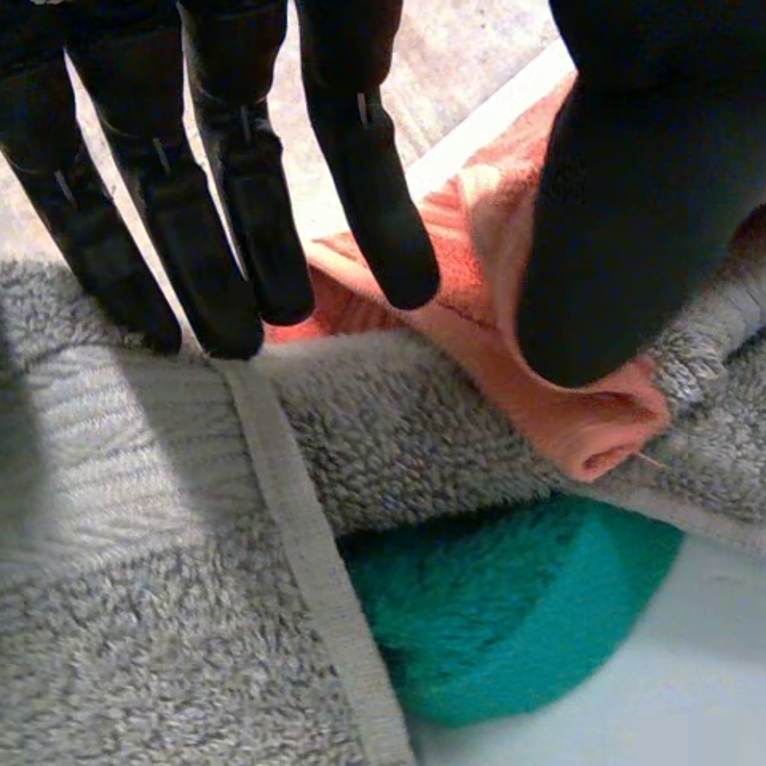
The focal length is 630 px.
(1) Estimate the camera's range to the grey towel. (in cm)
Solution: 10.1 centimeters
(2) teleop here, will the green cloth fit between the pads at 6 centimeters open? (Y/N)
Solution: Y
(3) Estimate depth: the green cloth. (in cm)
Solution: 10.8 centimeters
